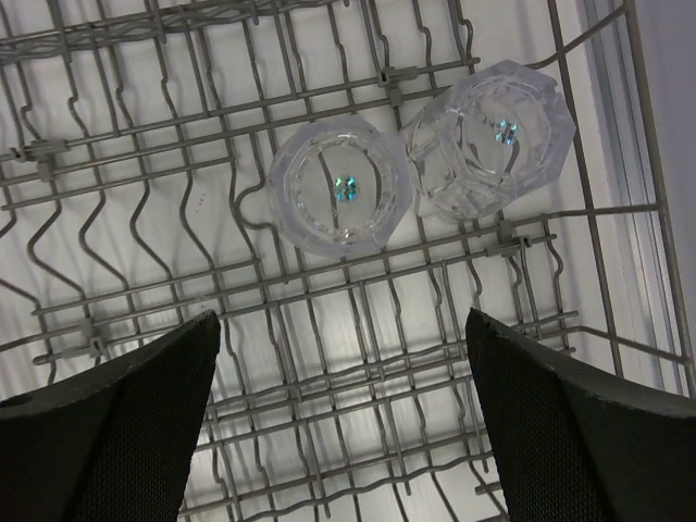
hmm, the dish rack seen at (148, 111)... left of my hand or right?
left
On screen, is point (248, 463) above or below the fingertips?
below
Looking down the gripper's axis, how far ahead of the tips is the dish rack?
approximately 6.9 in
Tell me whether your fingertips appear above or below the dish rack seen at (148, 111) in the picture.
below
